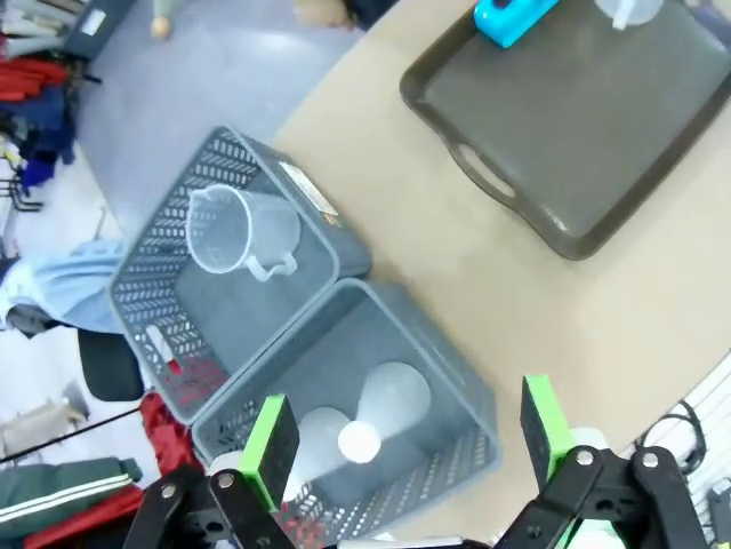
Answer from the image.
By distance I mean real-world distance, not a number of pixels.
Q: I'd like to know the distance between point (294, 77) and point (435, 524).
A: 1581 mm
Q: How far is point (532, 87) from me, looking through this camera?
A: 408 mm
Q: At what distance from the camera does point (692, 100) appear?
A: 340 mm
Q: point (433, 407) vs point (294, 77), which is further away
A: Point (294, 77)
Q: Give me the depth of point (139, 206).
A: 1867 mm
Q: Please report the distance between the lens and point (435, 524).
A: 502 mm
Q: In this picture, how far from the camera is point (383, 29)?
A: 460 mm
